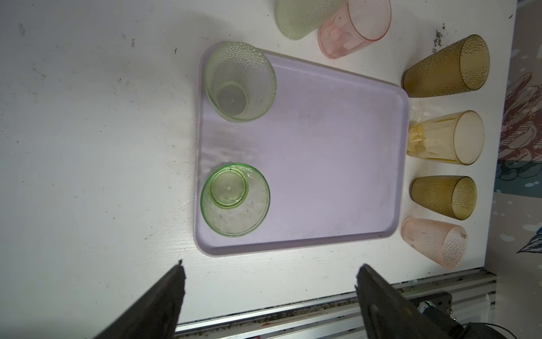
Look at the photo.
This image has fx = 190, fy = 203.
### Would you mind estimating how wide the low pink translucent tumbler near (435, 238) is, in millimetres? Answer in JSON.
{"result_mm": 66}

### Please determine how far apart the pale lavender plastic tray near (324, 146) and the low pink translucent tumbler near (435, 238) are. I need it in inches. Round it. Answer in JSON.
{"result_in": 10}

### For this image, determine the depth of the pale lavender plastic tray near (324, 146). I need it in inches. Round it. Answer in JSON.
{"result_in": 13}

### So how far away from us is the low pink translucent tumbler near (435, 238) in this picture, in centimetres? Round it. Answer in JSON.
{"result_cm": 33}

